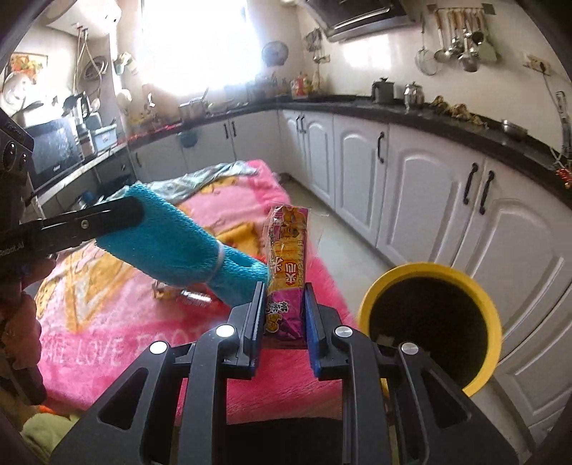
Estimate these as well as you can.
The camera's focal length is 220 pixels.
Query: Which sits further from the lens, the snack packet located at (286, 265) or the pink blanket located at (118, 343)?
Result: The pink blanket.
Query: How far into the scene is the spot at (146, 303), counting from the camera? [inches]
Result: ~11.7 inches.
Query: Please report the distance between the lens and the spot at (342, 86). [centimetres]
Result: ~151.5 centimetres.
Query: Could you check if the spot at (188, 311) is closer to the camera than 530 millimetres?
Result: Yes.
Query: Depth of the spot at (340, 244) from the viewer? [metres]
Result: ~1.212 metres.
